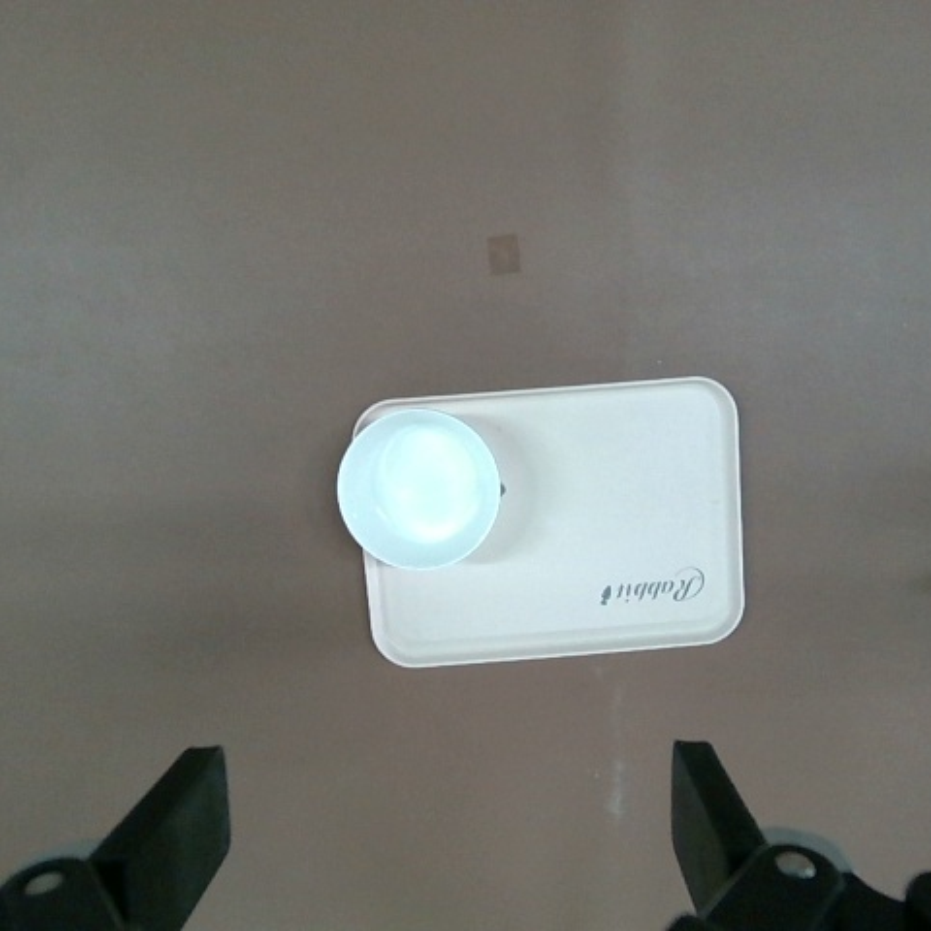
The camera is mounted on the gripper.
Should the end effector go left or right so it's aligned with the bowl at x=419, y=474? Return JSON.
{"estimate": "left"}
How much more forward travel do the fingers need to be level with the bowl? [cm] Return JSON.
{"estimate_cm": 42.8}
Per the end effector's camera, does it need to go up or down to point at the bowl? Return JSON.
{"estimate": "up"}
